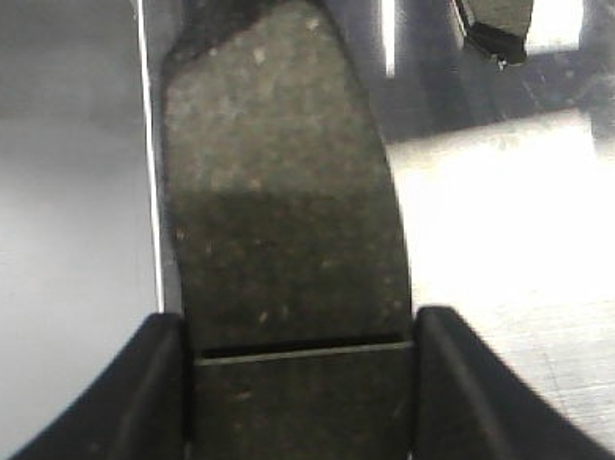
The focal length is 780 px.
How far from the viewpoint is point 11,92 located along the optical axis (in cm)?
118.2

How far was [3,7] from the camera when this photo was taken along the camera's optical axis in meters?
1.22

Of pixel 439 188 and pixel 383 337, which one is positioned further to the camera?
pixel 439 188

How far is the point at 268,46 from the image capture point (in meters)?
0.11

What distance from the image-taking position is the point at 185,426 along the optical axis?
4.54 inches

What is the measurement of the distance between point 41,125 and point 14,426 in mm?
431

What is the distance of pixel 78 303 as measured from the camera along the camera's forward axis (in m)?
1.10

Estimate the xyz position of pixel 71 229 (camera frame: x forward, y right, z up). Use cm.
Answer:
(113.0, -33.9, 0.1)

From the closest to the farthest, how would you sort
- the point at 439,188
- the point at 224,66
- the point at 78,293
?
1. the point at 224,66
2. the point at 439,188
3. the point at 78,293

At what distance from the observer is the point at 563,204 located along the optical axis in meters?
0.32

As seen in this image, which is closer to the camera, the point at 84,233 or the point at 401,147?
the point at 401,147

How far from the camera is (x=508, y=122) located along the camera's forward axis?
33.1 cm

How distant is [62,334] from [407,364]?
3.416 ft

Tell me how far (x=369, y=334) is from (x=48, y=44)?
1212 millimetres

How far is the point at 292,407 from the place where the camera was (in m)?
0.12

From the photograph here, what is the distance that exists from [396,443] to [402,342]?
0.01 m

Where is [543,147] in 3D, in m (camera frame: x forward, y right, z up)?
(0.329, 0.099, 0.035)

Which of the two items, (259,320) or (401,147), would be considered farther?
(401,147)

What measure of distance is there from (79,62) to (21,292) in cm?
36.9

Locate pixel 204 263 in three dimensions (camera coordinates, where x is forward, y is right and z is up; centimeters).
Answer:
(11.1, -1.5, -0.5)

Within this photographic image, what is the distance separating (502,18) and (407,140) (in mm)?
68

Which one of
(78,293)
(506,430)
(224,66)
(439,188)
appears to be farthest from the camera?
(78,293)

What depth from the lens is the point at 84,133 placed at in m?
1.18
